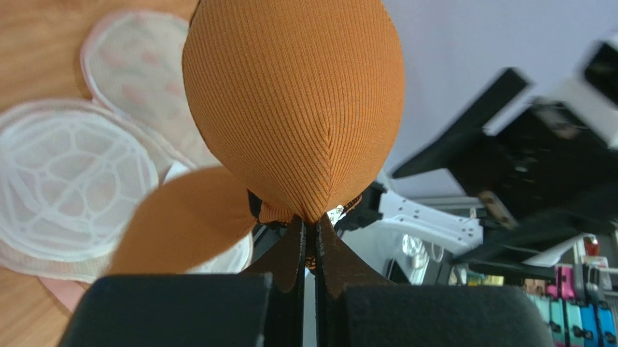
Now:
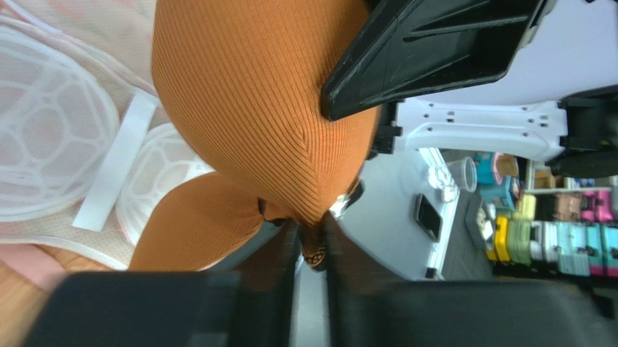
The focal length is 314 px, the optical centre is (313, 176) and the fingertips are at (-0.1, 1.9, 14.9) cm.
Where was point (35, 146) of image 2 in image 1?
[93, 202]
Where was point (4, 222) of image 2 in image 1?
[60, 262]
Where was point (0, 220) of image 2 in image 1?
[57, 260]
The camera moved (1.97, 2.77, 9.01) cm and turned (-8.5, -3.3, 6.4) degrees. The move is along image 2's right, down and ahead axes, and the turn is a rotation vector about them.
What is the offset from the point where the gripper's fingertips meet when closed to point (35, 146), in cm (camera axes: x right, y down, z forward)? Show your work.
Match in image 1: (93, 202)
Lens distortion: small
Without the rotation = (93, 202) rotated by (8.5, 3.3, -6.4) degrees = (122, 178)
Parallax in x = 122 - 35 = 87 px
Pixels from centre = 122 - 313 = -191 px
Depth = (focal length * move right - pixels from centre * move ahead) / parallax = (314 * 1.97 - (-191) * 9.01) / 87 = (618.58 - (-1720.91)) / 87 = 2339.49 / 87 = 26.9 cm
Right of the camera ≈ -24.2 cm
Down from the camera ≈ -2.6 cm
Offset = (right, down, depth) - fingertips = (-24.2, -2.6, 26.9) - (-0.1, 1.9, 14.9) = (-24.1, -4.5, 12.0) cm
If I closed now, would that point be between the fingertips? no
